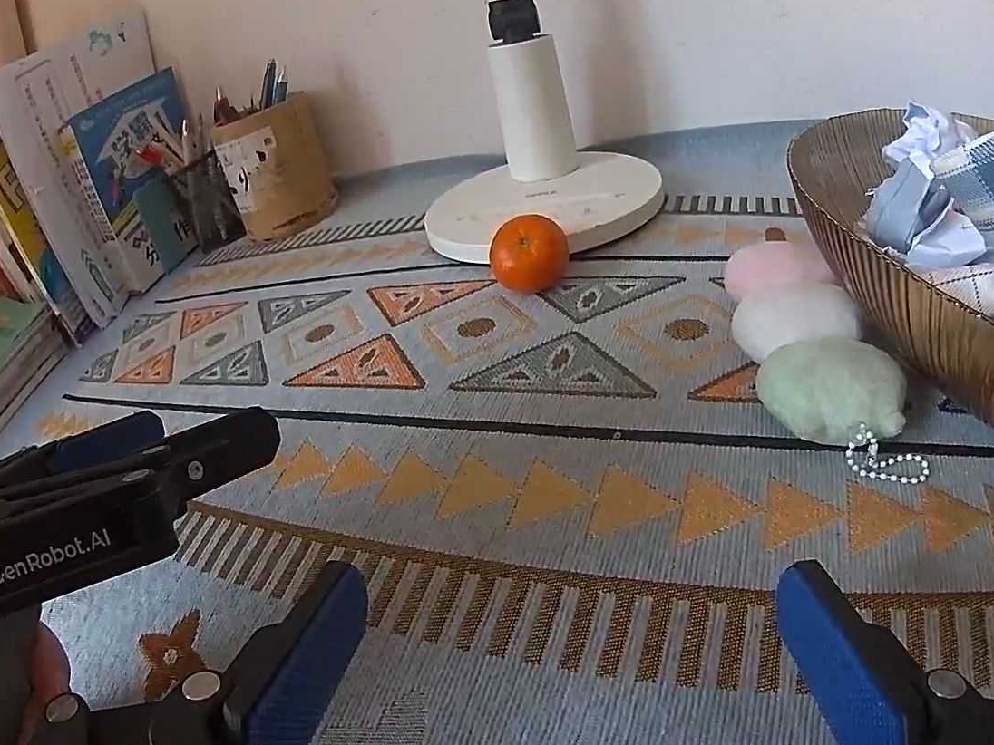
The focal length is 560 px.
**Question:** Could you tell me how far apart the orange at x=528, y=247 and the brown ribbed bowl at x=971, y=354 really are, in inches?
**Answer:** 7.8 in.

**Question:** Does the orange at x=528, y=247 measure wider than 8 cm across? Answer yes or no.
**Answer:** No.

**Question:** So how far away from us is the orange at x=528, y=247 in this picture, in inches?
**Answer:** 10.2 in.

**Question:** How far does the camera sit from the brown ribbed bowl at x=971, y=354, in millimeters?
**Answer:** 118 mm.

